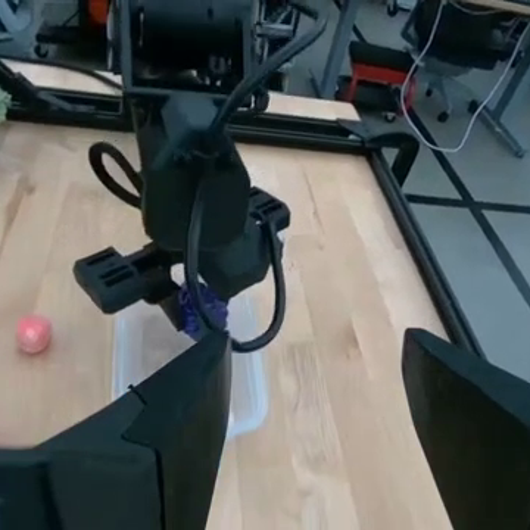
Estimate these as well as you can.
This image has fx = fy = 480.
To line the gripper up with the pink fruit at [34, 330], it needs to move 21.9 cm to the left.
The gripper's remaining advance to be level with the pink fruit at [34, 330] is 27.7 cm.
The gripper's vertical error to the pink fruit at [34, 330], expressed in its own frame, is 14.2 cm down.
